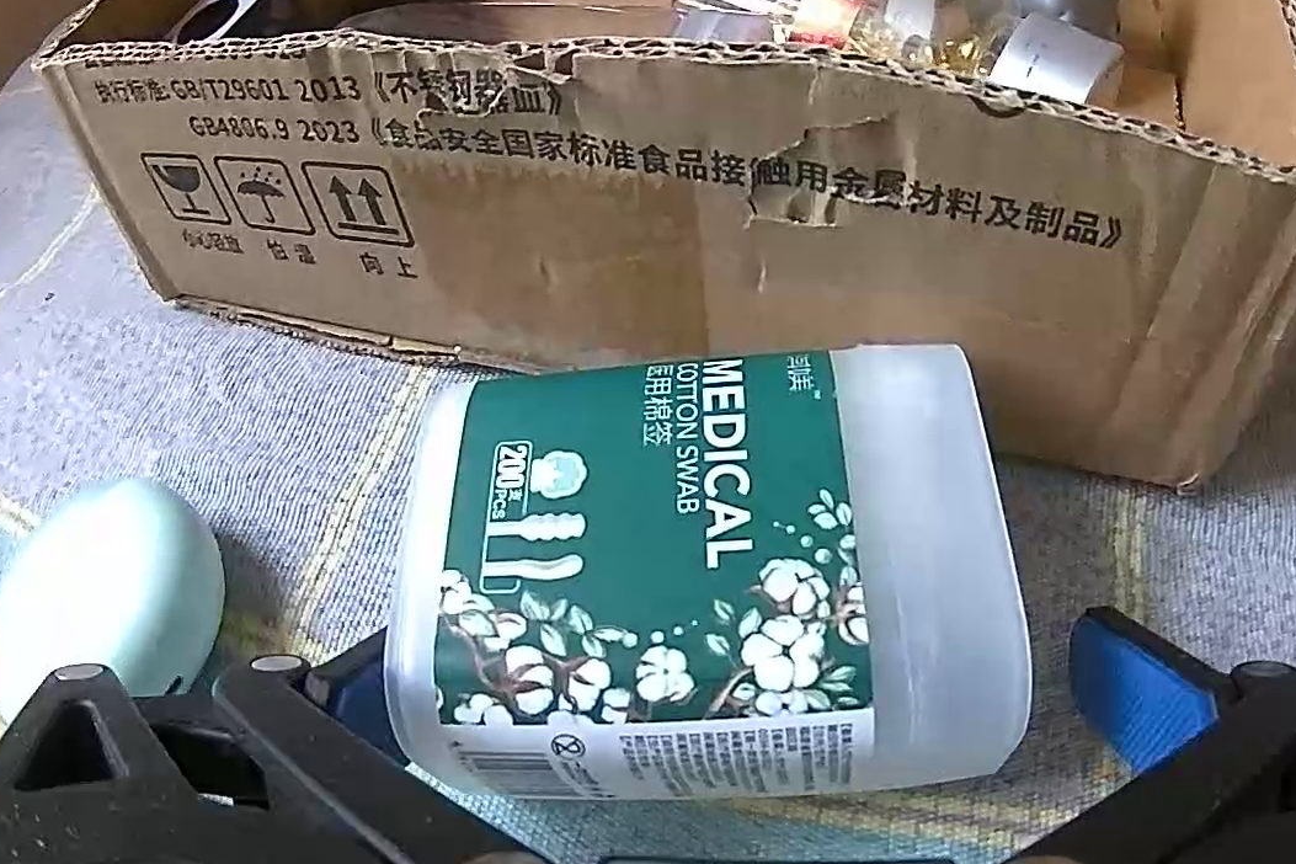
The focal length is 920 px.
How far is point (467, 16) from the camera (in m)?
0.241
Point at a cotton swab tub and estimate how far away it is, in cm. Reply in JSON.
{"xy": [707, 569], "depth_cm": 10.4}
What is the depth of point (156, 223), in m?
0.171
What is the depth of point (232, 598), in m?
0.153
